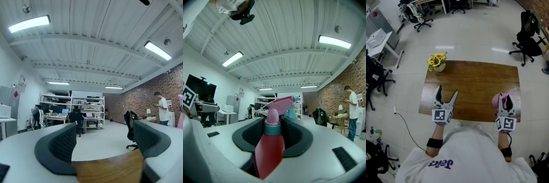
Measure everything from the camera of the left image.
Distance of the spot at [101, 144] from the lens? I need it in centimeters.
190.9 cm.
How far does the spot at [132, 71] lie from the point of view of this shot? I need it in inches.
111.5 in.
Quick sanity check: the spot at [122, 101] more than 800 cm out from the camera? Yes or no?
No.
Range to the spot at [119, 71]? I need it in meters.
2.932 m.
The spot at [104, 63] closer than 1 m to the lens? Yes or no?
No.
